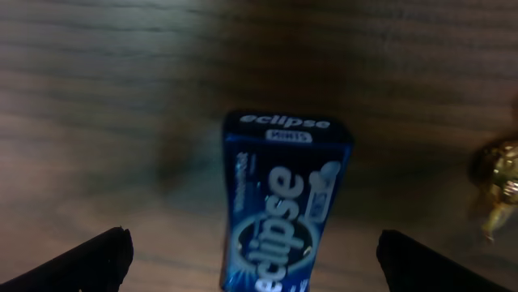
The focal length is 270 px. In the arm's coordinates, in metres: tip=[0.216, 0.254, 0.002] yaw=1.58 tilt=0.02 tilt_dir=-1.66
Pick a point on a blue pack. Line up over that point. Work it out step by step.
Blue pack: pixel (285, 212)
Spot straight below the gripper: (258, 230)
Offset right in the picture ≈ 0.009 m
Offset up in the picture ≈ 0.013 m
Picture right, in the arm's axes = (cos(yaw), sin(yaw)) = (cos(1.58), sin(1.58)) = (-0.009, 1.000)
Picture up, in the arm's axes = (-sin(yaw), cos(yaw)) = (-1.000, -0.009)
Move = offset right × picture right + offset up × picture up = 0.009 × (-0.009, 1.000) + 0.013 × (-1.000, -0.009) = (-0.013, 0.009) m
Goal = tip + move = (0.216, 0.254) + (-0.013, 0.009) = (0.203, 0.263) m
Length of the move = √((-0.013)² + 0.009²) = 0.016 m
Lined up before the move (within 0.02 m)? 0.016 < 0.02, so yes
